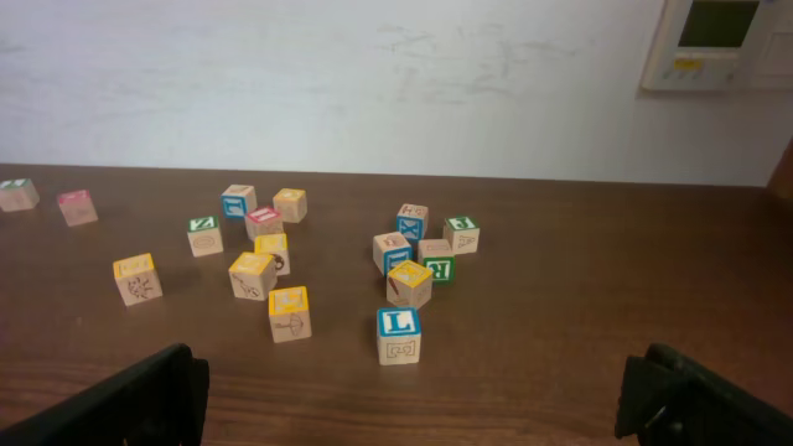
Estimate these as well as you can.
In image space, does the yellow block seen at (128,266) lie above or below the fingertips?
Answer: The yellow block seen at (128,266) appears above the fingertips in the photo.
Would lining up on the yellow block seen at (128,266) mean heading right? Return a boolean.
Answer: False
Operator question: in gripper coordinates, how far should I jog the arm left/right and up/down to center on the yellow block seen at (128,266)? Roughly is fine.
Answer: The gripper should go 24 centimetres to the left and 12 centimetres down.
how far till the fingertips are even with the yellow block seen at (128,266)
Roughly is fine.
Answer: It's 24 centimetres.
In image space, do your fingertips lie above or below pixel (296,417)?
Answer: In the picture, the fingertips are above pixel (296,417).
